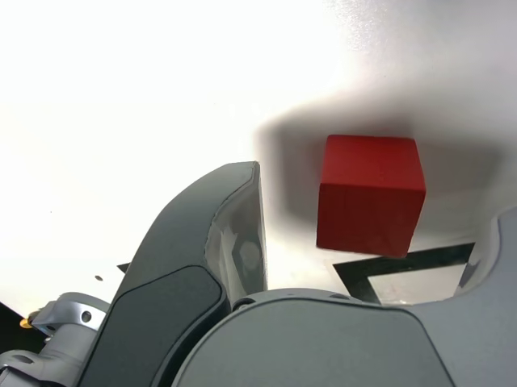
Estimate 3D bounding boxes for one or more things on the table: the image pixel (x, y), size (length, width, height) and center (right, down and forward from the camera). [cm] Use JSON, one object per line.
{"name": "red cube", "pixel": [372, 189], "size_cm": [3.9, 3.8, 4.0], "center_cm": [4.9, -0.1, 14.6]}

